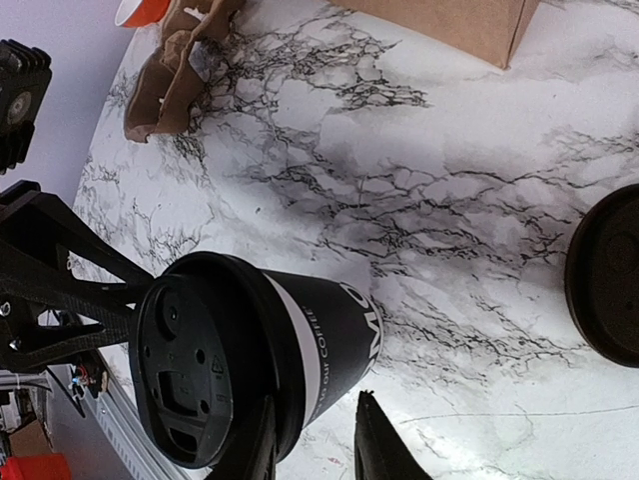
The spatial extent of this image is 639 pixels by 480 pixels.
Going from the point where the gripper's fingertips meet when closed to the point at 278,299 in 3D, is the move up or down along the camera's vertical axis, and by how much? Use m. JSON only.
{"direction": "up", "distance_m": 0.032}

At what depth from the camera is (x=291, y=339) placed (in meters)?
0.103

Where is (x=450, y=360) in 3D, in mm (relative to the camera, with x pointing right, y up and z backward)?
(77, -68, -172)

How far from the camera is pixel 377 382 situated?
19.3 cm

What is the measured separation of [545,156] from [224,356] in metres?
0.181

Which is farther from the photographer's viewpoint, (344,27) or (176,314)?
(344,27)

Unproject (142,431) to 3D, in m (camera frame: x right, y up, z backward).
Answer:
(-0.202, -0.232, -0.334)

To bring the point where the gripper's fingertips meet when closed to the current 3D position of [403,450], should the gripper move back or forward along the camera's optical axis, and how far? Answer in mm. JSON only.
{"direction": "back", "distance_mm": 29}

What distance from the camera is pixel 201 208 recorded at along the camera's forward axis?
299mm

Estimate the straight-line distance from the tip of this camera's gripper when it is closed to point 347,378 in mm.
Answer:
44

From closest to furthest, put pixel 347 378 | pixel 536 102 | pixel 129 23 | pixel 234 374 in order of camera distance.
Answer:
pixel 234 374, pixel 347 378, pixel 536 102, pixel 129 23

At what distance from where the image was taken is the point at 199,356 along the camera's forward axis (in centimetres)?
10.1

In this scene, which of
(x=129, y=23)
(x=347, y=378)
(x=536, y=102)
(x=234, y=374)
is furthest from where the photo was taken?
(x=129, y=23)

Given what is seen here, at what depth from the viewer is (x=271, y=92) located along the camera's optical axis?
10.60 inches

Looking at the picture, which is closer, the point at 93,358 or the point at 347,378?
the point at 347,378

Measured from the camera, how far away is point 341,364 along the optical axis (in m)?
0.127

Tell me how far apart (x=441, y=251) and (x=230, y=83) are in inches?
9.69

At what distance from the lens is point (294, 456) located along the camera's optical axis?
0.218 meters

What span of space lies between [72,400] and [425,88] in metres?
0.592

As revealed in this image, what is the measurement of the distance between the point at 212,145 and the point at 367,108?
15.5 centimetres

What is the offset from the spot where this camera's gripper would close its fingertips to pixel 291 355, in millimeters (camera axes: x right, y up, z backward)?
(-7, 16, -6)

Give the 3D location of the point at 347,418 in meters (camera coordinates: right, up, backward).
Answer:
(0.024, -0.116, -0.200)

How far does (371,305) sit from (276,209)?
0.337 feet

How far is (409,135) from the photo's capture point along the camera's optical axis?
200 millimetres

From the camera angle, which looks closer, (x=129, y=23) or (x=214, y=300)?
(x=214, y=300)

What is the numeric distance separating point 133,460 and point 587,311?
501 millimetres

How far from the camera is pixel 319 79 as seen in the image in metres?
0.243
